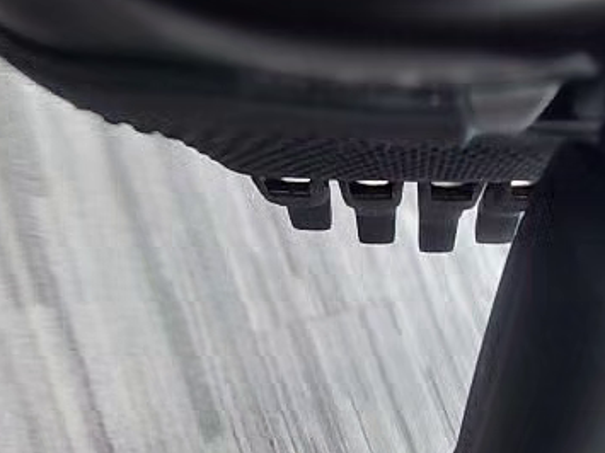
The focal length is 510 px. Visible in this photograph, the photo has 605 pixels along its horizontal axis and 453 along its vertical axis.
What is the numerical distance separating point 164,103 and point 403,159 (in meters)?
0.030

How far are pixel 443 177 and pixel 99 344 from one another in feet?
2.181

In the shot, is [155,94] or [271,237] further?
[271,237]

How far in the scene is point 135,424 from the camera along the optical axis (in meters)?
0.648

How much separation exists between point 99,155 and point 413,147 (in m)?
0.781

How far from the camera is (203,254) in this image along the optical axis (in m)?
0.803

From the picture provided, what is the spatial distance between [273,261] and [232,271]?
0.076 metres

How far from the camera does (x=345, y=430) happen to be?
0.796 metres

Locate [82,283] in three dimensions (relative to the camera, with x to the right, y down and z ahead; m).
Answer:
(-0.265, 0.075, 0.694)

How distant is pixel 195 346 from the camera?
2.402 ft

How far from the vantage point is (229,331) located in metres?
0.769

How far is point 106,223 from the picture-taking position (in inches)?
29.40

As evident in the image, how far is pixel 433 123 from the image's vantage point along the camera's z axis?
0.172 feet

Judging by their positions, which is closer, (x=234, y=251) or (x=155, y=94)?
(x=155, y=94)

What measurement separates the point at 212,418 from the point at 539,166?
70.7 cm

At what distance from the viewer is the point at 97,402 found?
0.639m

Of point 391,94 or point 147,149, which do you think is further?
point 147,149

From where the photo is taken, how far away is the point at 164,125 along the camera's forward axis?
0.067 m

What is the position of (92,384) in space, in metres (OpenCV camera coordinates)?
(-0.244, 0.189, 0.645)

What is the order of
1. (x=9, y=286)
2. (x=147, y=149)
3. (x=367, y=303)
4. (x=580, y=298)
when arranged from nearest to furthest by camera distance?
(x=580, y=298), (x=9, y=286), (x=147, y=149), (x=367, y=303)

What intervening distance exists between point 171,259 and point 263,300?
145 millimetres

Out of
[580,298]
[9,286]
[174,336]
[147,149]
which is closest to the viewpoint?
[580,298]

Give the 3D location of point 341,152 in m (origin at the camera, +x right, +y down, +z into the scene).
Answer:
(0.005, -0.010, 0.069)
